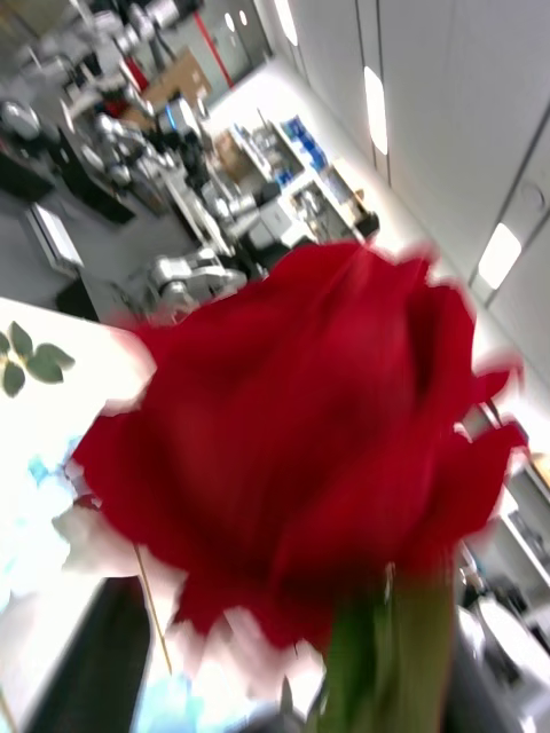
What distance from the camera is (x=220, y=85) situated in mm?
6310

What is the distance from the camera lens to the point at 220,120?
6321 mm

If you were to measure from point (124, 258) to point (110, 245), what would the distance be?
0.144m

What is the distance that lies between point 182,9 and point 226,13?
4.781 meters

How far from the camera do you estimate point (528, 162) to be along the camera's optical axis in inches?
122.53

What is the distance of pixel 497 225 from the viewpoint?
3923 mm

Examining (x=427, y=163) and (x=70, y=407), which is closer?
(x=70, y=407)

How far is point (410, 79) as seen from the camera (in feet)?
12.568

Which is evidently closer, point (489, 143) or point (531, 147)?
point (531, 147)

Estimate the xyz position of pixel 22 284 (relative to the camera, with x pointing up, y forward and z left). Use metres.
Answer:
(0.383, 2.072, 1.162)

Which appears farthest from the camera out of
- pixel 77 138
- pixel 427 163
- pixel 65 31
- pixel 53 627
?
pixel 427 163

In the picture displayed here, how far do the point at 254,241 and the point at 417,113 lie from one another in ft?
9.460

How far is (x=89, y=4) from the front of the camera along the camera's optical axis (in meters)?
2.182

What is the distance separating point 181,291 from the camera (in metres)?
2.158

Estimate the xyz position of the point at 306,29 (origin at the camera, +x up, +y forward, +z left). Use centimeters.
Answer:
(390.6, 512.7, -39.2)

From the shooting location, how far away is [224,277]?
7.274 feet

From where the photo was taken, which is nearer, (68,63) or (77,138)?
(68,63)

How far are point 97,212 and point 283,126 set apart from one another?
3558mm

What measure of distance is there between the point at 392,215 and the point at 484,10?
291.7 centimetres

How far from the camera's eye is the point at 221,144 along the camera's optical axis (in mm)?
6280

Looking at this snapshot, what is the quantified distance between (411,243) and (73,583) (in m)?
5.696

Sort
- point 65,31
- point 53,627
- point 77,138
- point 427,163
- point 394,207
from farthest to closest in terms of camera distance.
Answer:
point 394,207, point 427,163, point 77,138, point 65,31, point 53,627

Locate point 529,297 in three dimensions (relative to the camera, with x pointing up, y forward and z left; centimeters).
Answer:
(65.6, 419.0, -241.7)
